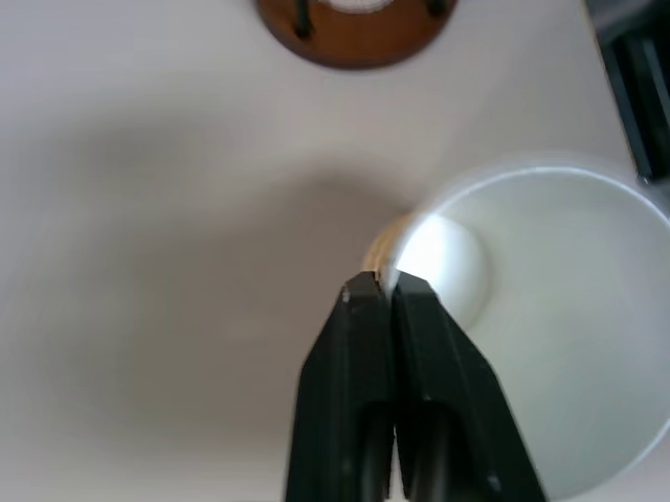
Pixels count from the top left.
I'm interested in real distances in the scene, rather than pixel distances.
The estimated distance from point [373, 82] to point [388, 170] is 4 cm.
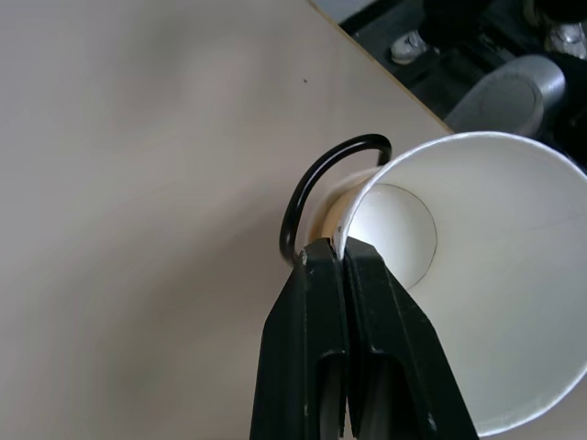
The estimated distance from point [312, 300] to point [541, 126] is 47 cm.
